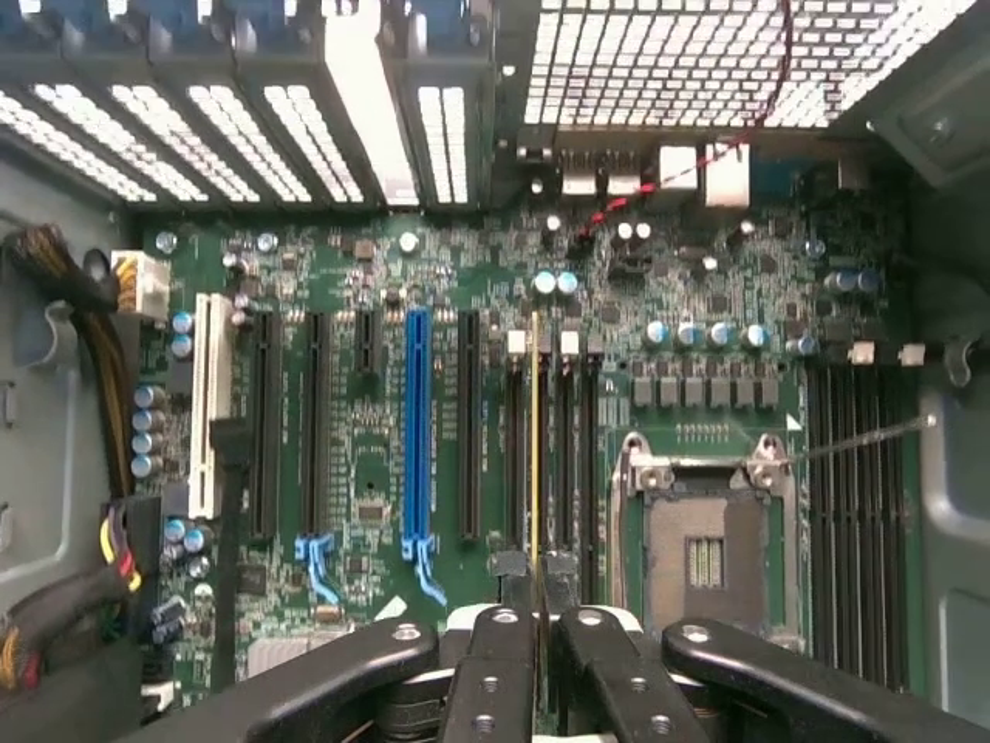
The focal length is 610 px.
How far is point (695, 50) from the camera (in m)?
0.176
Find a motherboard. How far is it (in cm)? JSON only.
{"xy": [461, 393], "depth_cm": 24.5}
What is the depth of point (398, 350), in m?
0.251
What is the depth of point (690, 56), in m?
0.179
